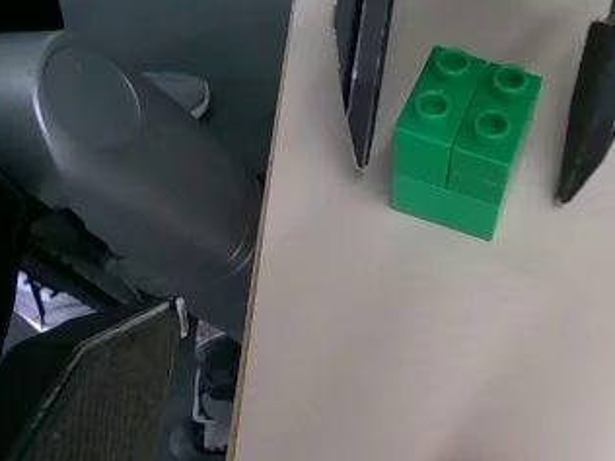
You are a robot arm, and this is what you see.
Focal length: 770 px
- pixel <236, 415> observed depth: 21 centimeters
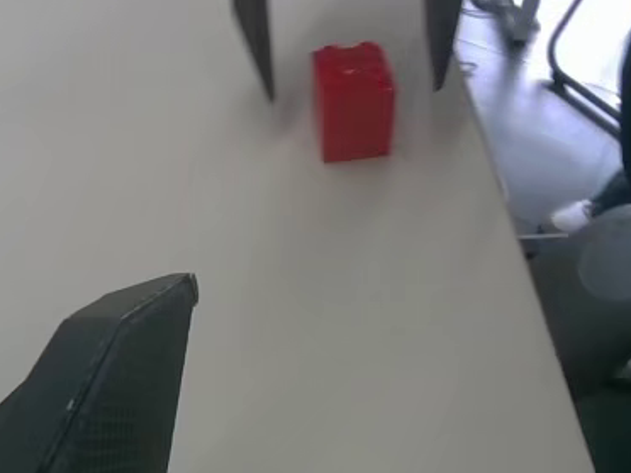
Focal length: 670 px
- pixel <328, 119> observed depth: 29 centimeters
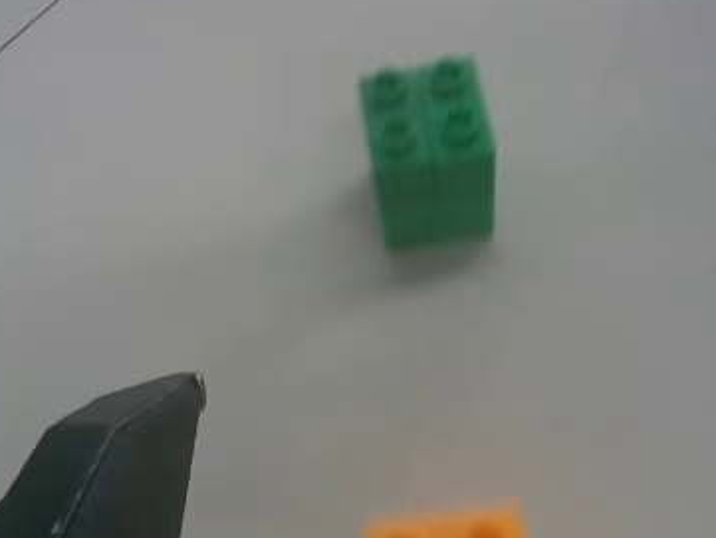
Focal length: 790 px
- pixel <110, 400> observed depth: 9 centimeters
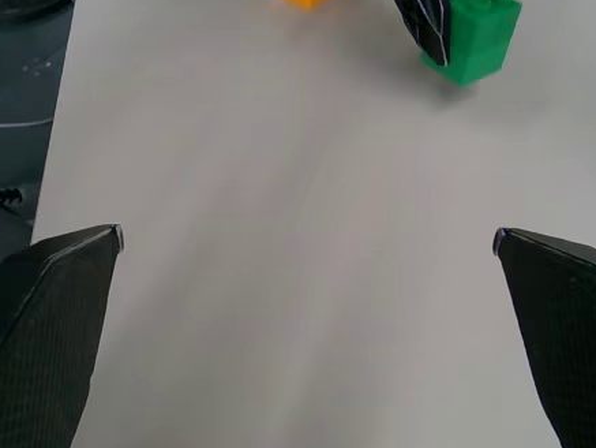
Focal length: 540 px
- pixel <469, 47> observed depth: 28 centimeters
